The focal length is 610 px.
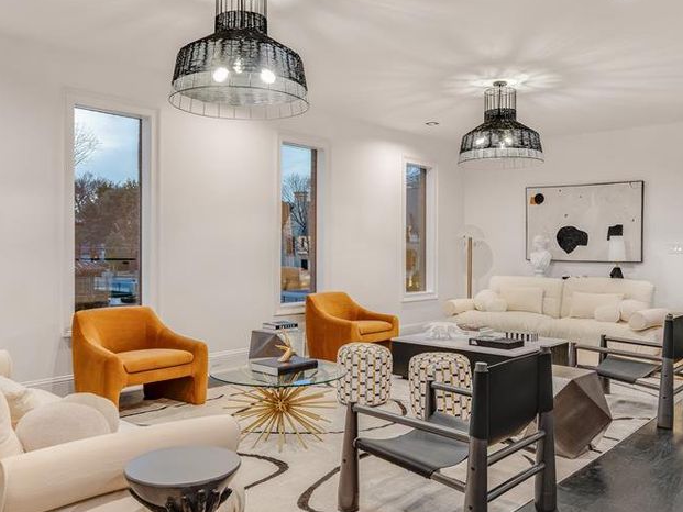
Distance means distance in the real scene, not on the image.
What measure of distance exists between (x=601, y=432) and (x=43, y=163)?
4327 millimetres

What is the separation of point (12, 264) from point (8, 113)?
1.11m

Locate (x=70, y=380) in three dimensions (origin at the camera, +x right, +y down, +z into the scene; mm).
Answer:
(-2162, 998, 4861)

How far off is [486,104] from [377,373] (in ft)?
10.7

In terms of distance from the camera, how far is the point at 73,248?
4.89 metres

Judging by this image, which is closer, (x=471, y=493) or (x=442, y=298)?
(x=471, y=493)

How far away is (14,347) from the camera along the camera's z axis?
4.54 m

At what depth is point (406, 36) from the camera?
14.7 ft

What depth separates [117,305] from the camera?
5.25 m

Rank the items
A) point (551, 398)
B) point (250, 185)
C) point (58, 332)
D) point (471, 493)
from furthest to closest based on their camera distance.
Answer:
point (250, 185) > point (58, 332) > point (551, 398) > point (471, 493)

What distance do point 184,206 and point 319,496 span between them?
340cm

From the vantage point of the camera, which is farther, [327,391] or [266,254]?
[266,254]

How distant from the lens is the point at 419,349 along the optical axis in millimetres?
5166

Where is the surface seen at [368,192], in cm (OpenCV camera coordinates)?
(34, -78, 763)

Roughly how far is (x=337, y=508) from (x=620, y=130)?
6.70 m

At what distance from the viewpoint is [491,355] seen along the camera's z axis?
4.57 metres

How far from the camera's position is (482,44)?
4.64 metres

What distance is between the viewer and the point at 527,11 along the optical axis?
4019 millimetres

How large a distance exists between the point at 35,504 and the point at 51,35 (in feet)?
12.8

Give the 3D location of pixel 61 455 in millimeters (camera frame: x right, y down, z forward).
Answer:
(-785, 559, 1698)

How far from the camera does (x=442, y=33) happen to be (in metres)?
4.42

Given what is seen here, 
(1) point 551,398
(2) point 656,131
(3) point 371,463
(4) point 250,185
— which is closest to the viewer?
(1) point 551,398

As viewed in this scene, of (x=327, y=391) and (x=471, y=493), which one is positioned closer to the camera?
(x=471, y=493)
